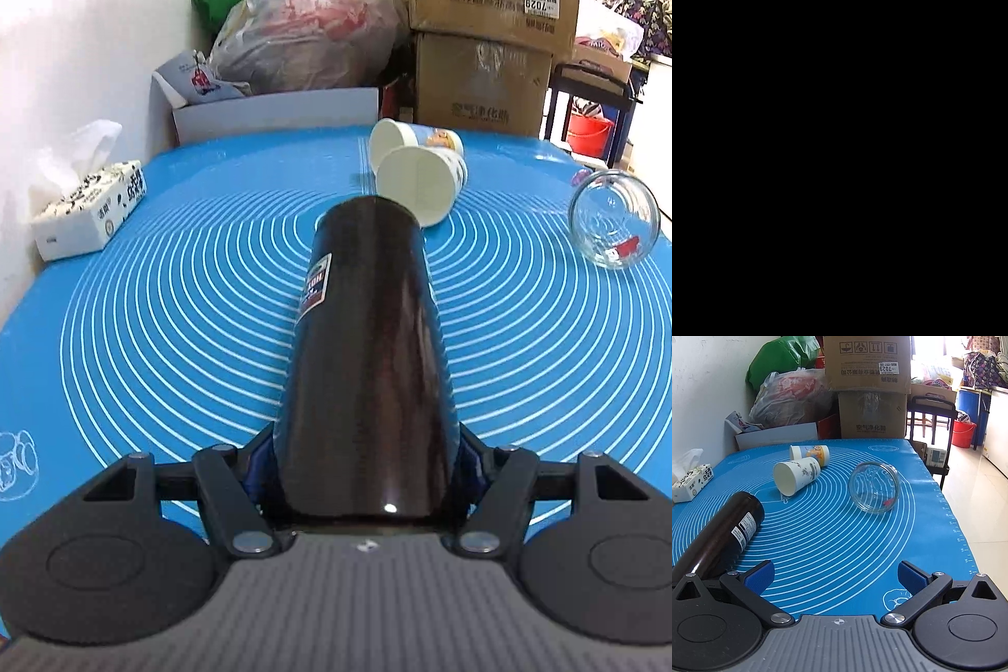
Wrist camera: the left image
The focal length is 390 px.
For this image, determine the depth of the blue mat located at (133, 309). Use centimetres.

25.6 centimeters

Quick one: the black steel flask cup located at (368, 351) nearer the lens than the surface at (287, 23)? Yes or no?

yes

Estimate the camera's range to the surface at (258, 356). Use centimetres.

21.7 centimeters

